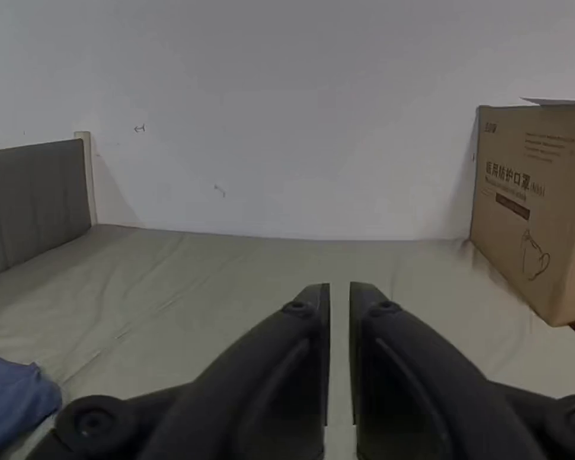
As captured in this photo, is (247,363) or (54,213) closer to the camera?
(247,363)

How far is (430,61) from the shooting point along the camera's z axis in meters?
0.950

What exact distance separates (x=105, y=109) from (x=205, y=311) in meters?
0.942

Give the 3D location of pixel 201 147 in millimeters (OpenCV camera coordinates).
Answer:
(-315, -284, 1173)

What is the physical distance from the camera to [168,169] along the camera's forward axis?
1221 mm

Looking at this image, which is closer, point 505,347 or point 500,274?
point 505,347

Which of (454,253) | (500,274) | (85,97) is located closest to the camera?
(500,274)

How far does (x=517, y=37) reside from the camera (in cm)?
85.2

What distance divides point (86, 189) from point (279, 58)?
3.045ft

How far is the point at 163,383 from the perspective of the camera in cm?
53.8

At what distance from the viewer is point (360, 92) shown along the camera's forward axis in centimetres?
102.6

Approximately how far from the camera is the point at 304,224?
120.7 cm

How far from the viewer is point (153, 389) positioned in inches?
20.42

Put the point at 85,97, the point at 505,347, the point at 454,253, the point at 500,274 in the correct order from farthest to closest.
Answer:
the point at 85,97 → the point at 454,253 → the point at 500,274 → the point at 505,347

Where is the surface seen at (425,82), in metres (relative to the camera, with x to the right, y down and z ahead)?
(0.459, -0.482, 0.979)

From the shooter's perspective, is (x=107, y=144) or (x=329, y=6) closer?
(x=329, y=6)

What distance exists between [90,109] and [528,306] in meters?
1.633

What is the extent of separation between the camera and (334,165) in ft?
3.685

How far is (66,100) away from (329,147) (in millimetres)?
1143

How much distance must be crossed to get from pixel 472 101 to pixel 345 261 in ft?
2.294

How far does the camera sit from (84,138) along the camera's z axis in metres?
1.193

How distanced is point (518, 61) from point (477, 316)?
0.901 meters

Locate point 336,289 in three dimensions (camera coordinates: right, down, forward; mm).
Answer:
(123, 155, 858)
